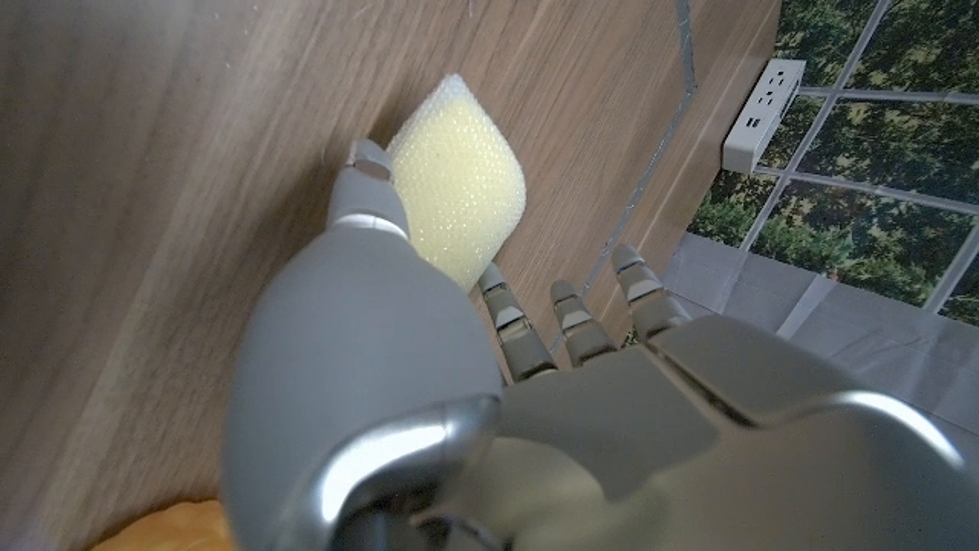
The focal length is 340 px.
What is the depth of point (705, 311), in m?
0.556
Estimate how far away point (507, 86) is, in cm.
20.3
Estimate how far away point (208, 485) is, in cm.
17.3
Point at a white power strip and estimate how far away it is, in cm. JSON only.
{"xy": [773, 94], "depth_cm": 51.4}
